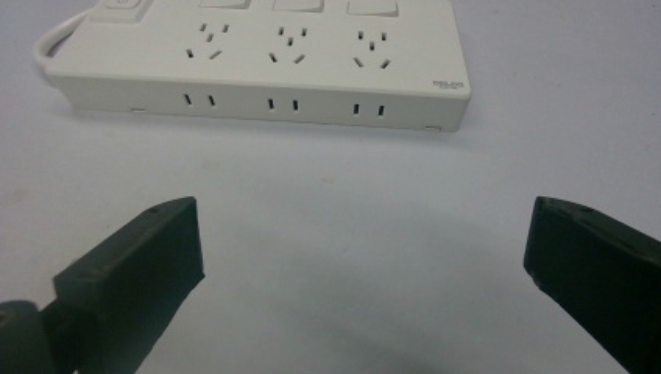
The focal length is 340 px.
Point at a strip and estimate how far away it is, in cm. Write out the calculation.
Position in the image: (258, 64)
Edge pixels: (39, 65), (465, 65)
Apparent span = 465 − 39 = 426 px
Actual span ≈ 23.7 cm
Distance from the camera = focal length × actual span ÷ apparent span = 340 × 23.7 ÷ 426 = 18.9 cm
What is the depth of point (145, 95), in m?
0.177
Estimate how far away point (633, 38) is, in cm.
22.7
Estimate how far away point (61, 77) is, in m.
0.170
